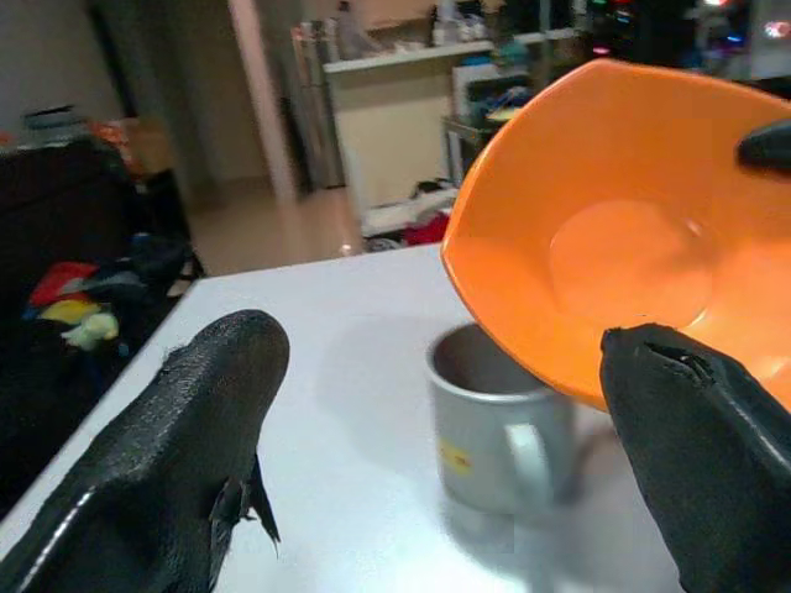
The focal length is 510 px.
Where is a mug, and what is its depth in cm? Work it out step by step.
Pixel: (497, 421)
Endpoints: (435, 427), (577, 411)
Size in the image = sqrt((577 - 435)^2 + (427 - 411)^2) = 143 px
Physical size: about 7.6 cm
Depth = focal length * physical size / size in the image = 510 * 7.6 / 143 = 27.1 cm
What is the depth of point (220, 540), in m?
0.070
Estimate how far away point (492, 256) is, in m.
0.253
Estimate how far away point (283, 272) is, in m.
0.684
